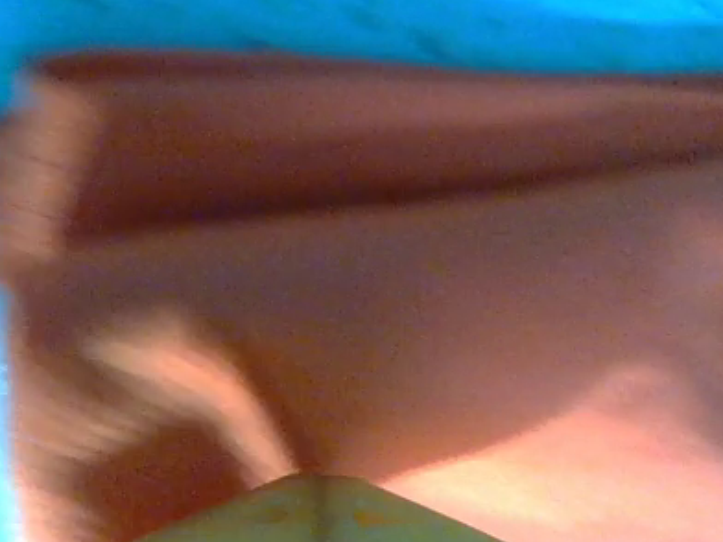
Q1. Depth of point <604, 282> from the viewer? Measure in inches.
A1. Looks like 5.4 inches.

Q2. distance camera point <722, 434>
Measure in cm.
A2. That's 16.5 centimeters.

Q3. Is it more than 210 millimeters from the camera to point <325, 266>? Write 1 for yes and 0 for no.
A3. 0

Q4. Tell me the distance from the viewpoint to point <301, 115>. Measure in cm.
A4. That's 10.3 centimeters.

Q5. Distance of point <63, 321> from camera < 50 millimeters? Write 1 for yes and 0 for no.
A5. 0

